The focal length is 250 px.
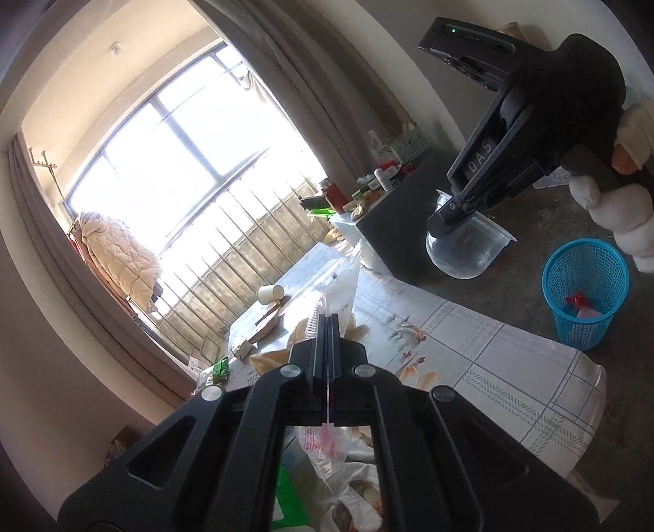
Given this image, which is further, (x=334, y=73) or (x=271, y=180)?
(x=271, y=180)

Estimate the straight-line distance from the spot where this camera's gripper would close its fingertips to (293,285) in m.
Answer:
0.692

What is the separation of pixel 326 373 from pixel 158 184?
2587 mm

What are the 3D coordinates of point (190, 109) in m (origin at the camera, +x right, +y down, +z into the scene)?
(-1.376, -1.509, 1.888)

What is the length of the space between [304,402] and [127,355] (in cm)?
147.6

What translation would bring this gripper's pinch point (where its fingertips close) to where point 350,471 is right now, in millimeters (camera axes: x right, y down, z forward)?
(22, 171, 51)

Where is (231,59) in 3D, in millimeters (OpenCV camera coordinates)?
(-1028, -2112, 1859)

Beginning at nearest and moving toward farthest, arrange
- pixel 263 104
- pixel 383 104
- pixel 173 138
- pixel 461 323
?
pixel 461 323 < pixel 383 104 < pixel 263 104 < pixel 173 138

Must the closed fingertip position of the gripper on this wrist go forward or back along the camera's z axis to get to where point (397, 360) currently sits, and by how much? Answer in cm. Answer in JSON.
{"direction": "forward", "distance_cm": 13.4}

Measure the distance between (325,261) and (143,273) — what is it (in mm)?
1563

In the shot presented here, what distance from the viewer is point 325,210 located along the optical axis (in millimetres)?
1574

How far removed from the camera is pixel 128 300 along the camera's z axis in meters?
1.425

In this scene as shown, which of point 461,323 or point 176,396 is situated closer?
point 461,323

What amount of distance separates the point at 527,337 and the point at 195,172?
2.543 m

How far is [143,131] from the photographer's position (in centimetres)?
177.0

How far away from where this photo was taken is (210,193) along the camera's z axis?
2050 mm

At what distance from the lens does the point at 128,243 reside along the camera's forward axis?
5.111ft

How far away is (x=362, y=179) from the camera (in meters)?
1.157

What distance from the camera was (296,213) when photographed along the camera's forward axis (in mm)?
2262

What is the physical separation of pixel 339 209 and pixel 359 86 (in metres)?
0.722

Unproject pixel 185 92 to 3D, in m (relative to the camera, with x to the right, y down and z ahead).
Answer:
(-1.464, -1.722, 1.828)

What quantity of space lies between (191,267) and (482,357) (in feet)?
7.725

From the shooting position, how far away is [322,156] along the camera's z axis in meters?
1.206

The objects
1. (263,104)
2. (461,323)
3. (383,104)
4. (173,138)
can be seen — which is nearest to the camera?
(461,323)

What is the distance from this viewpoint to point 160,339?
152.2 cm

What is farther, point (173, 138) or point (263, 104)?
point (173, 138)

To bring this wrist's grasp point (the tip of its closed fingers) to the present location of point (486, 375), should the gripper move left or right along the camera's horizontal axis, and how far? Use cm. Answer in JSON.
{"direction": "right", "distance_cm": 13.9}
